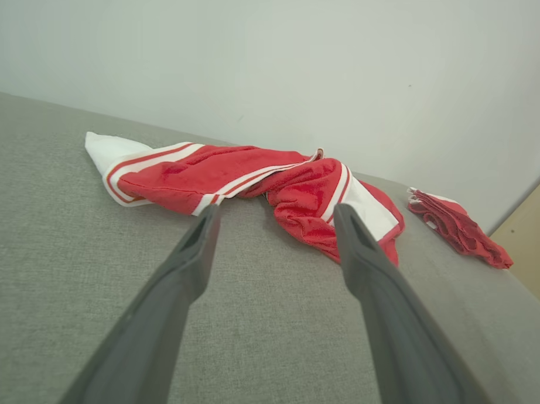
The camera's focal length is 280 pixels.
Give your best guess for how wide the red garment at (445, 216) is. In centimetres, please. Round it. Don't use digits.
five centimetres
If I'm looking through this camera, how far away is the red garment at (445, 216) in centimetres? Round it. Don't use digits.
forty-six centimetres
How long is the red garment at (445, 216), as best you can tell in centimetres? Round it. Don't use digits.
twenty centimetres
